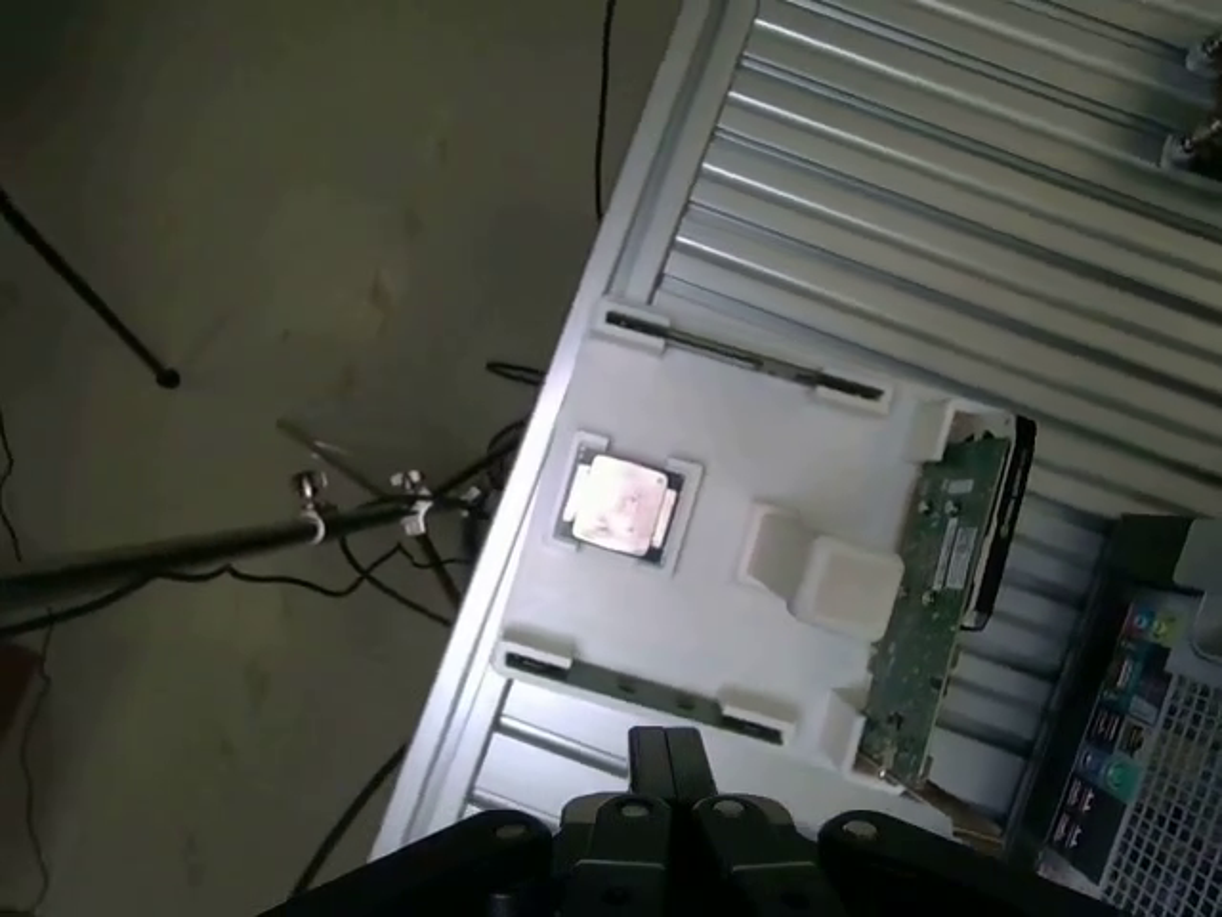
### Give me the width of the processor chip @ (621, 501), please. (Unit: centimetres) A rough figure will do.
5 centimetres

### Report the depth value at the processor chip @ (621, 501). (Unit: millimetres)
360 millimetres

